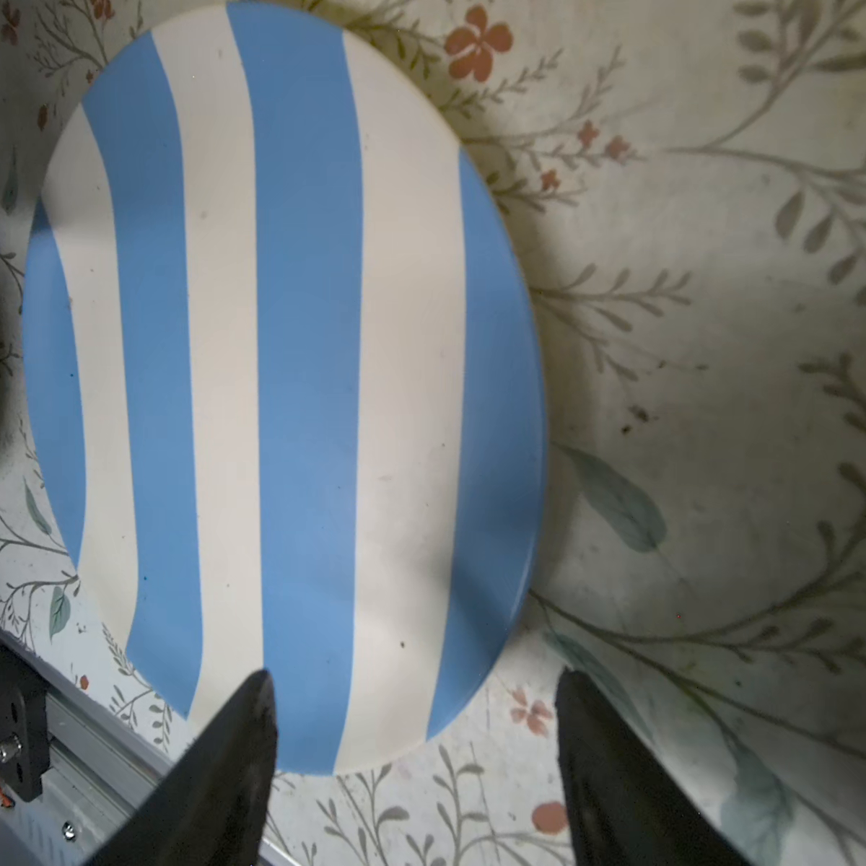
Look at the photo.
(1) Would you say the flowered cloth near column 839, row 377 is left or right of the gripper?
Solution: Right
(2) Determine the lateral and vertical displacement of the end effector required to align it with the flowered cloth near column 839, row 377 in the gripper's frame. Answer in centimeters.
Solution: 7.3 centimetres to the right, 5.7 centimetres up
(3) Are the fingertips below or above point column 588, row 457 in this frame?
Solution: Below
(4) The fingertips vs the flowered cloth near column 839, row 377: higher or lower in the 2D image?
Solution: Lower
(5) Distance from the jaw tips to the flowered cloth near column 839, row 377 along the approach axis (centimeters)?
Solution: ~1.5 centimetres
